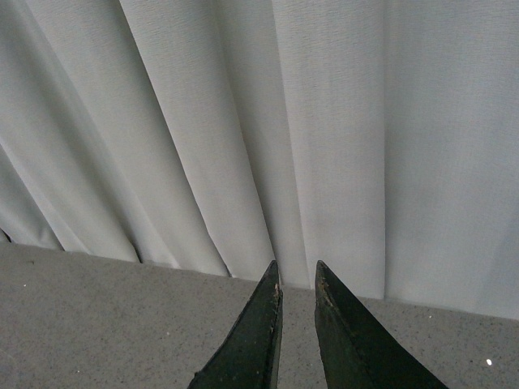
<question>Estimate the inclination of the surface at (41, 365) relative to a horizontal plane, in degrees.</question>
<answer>0°</answer>
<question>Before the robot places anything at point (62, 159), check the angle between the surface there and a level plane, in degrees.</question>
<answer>88°</answer>
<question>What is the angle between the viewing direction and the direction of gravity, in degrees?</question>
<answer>54°</answer>
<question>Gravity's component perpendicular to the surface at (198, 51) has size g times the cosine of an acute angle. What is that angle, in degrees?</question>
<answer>88°</answer>
